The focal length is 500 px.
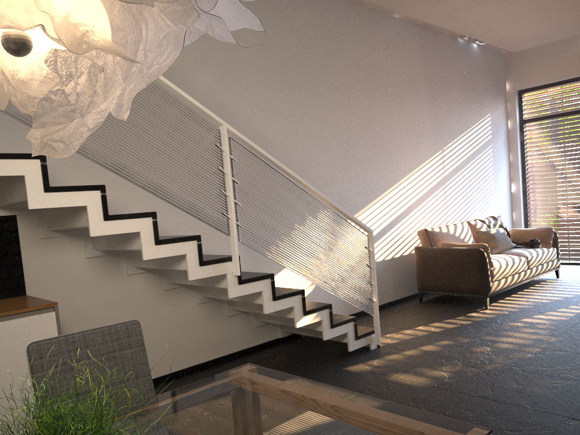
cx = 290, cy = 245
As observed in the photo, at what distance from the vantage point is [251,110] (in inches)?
183

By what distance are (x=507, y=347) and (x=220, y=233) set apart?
2.62 metres

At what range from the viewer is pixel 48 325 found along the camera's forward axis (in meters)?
2.86

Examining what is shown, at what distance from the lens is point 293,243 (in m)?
3.71

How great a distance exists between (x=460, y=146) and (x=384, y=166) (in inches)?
74.8

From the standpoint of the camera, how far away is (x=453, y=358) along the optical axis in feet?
13.2

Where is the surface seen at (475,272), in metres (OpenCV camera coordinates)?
(2.06, 0.31, 5.56)

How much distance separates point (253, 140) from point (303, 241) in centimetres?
137

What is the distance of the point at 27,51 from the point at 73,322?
9.54 ft

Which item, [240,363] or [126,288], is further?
[240,363]

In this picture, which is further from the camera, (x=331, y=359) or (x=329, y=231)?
(x=331, y=359)

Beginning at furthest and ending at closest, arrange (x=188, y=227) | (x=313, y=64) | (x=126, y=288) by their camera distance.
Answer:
(x=313, y=64), (x=188, y=227), (x=126, y=288)

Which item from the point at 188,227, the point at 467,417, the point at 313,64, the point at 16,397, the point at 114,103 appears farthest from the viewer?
the point at 313,64

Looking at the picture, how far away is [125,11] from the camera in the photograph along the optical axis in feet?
3.39

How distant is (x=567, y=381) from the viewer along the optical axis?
3357 mm

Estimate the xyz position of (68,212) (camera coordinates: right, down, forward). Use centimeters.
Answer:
(-136, -20, 308)

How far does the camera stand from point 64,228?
3171 millimetres

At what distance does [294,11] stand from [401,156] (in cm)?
222

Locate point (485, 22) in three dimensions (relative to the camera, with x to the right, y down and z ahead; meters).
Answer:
(2.47, -2.81, 6.33)

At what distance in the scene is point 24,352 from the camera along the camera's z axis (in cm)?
277

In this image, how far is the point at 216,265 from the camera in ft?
10.8

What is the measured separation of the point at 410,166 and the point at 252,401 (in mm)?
5334

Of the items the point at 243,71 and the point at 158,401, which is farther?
the point at 243,71
